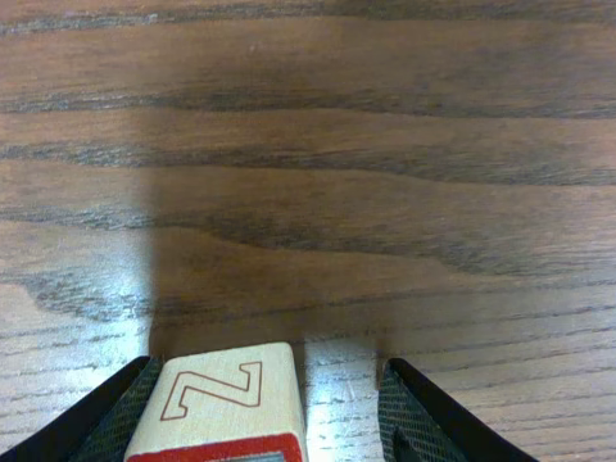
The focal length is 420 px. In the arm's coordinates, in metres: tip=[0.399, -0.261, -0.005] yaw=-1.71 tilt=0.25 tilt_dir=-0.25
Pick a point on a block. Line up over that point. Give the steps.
Block: at (225, 410)
Going straight down, the gripper lands at: (262, 378)
Offset right in the image ≈ -0.007 m
Offset up in the image ≈ 0.006 m, ignoring height (the point only appears below the landing spot because of the viewpoint)
Image right, in the arm's axes = (cos(yaw), sin(yaw)) = (cos(-1.71), sin(-1.71)) = (-0.139, -0.990)
Image up, in the arm's axes = (-sin(yaw), cos(yaw)) = (0.990, -0.139)
Move = offset right × image right + offset up × image up = -0.007 × (-0.139, -0.990) + 0.006 × (0.990, -0.139) = (0.007, 0.006) m
Goal = tip + move = (0.399, -0.261) + (0.007, 0.006) = (0.406, -0.255) m
Length of the move = √(0.007² + 0.006²) = 0.009 m
Already lined up (within 0.02 m)? 0.009 < 0.02, so yes
